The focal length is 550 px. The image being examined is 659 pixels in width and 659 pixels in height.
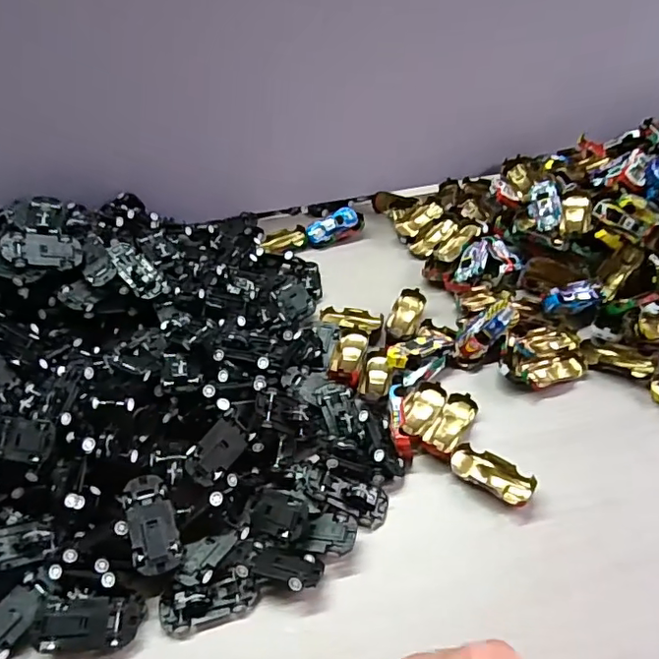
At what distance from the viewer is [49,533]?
391mm

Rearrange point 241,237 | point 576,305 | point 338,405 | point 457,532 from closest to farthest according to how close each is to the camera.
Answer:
1. point 457,532
2. point 338,405
3. point 576,305
4. point 241,237

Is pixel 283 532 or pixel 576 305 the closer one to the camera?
pixel 283 532

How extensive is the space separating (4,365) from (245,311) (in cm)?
21.4

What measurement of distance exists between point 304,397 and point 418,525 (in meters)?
0.139

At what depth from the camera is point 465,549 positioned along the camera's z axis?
38.6 cm

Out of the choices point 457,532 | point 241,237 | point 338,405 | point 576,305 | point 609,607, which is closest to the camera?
point 609,607

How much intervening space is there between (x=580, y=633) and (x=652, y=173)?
431 millimetres

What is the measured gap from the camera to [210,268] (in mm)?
551

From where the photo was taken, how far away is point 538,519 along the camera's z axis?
0.399 meters

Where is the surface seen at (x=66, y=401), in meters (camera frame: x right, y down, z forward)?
(-0.194, 0.053, 0.405)

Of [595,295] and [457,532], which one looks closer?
[457,532]

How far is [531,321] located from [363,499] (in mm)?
239

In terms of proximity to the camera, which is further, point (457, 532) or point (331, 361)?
point (331, 361)

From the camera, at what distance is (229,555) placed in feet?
1.256

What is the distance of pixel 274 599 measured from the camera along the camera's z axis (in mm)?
376

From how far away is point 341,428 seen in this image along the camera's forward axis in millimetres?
452

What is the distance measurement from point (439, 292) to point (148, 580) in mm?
373

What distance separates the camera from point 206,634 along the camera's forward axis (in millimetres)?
362

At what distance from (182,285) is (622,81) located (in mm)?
892

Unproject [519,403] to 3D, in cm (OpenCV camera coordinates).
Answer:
(16.3, 6.4, 47.1)

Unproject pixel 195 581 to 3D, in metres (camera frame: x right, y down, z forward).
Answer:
(-0.090, 0.169, 0.368)

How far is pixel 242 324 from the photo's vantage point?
514mm
